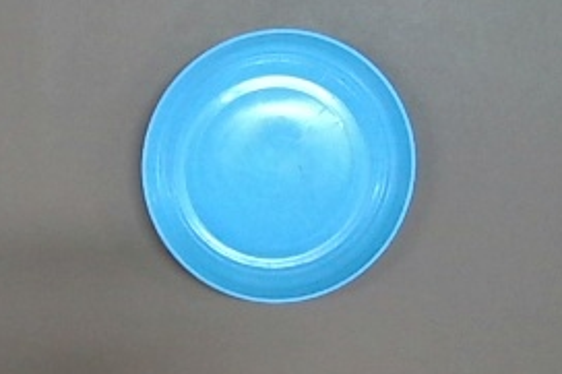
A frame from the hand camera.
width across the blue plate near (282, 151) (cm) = 19.5
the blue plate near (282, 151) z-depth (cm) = 59.3
